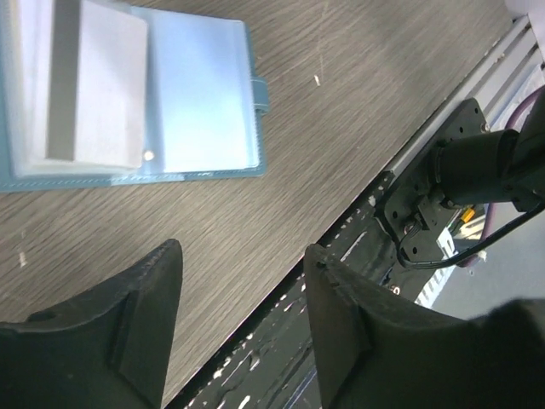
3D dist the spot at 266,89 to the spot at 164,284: 168 millimeters.
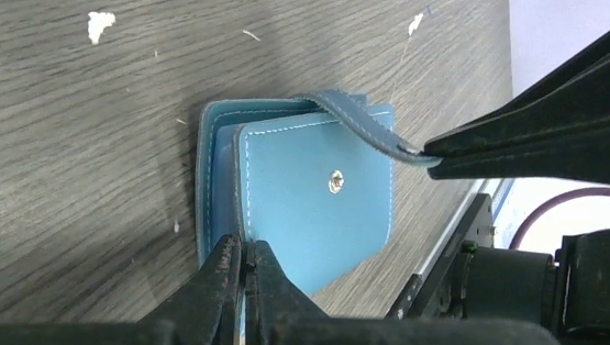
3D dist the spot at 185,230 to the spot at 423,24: 239 millimeters.
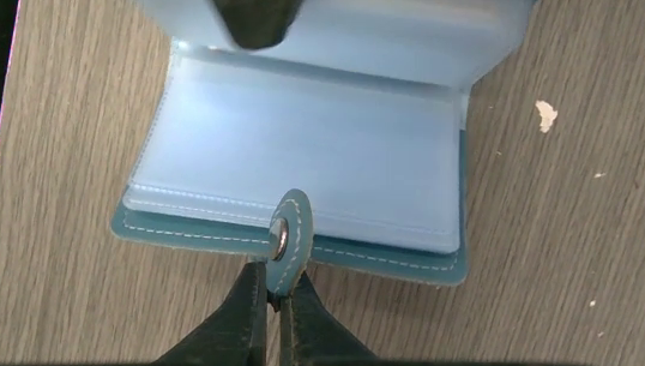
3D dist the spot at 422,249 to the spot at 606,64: 95 millimeters.
